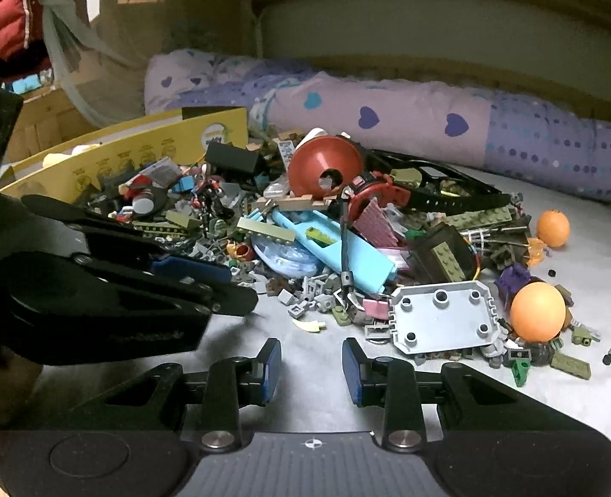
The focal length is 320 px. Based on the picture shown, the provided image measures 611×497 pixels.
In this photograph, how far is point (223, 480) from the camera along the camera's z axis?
41mm

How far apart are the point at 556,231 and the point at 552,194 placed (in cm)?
24.4

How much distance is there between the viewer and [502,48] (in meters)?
0.961

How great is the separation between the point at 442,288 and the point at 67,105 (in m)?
1.193

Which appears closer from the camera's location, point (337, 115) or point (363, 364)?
point (363, 364)

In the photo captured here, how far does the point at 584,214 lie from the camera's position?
0.352m

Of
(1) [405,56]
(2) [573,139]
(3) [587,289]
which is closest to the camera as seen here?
(3) [587,289]

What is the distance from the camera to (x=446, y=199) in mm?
251

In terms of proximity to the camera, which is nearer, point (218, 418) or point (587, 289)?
point (218, 418)

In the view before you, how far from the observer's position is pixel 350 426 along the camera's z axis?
0.135 m

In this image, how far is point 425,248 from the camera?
0.746 ft

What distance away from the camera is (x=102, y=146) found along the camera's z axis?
0.423 metres

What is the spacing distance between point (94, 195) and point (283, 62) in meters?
1.116

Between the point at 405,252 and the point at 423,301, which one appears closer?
the point at 423,301

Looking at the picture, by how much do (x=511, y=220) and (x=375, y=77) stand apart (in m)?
1.358

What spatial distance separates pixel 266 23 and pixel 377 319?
1.777m

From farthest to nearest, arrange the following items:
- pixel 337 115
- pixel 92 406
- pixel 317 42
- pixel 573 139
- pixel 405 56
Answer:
pixel 317 42, pixel 405 56, pixel 337 115, pixel 573 139, pixel 92 406

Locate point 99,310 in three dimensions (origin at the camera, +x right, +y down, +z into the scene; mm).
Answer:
(-69, 19, 88)

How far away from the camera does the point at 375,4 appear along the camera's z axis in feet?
3.663

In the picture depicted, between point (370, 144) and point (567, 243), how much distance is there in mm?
400

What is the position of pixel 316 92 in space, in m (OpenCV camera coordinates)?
(0.023, -0.340, 0.630)

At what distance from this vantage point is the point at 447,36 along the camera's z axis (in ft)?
3.481

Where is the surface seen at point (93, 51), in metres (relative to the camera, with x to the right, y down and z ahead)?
(-0.744, -0.707, 0.760)
